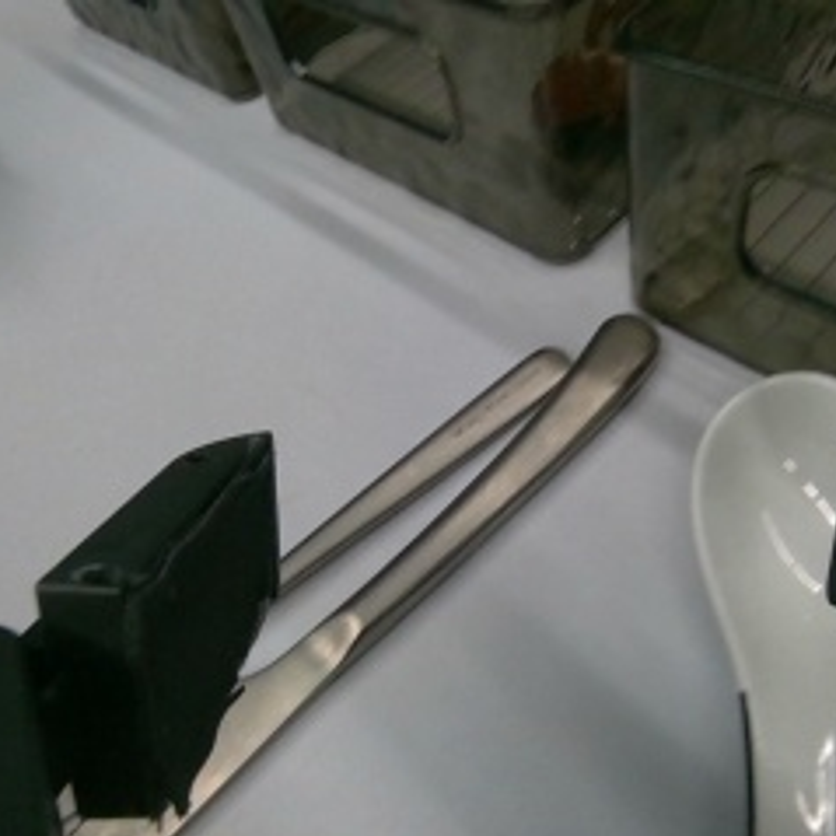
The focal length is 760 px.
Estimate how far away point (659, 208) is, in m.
0.175
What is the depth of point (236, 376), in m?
0.222
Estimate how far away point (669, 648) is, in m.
0.155
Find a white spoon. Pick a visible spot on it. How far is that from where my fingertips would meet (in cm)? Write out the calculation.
Where the fingertips would meet: pixel (538, 464), depth ≈ 11.2 cm
White spoon: pixel (774, 445), depth ≈ 16.2 cm
Forward = object depth - fingertip depth = 16.2 - 11.2 = 5.0 cm
Right of the fingertips ≈ 5.4 cm
Down from the fingertips ≈ -0.1 cm
Total distance = √(forward² + right² + down²) = √(5.0² + 5.4² + (-0.1)²) = 7.4 cm
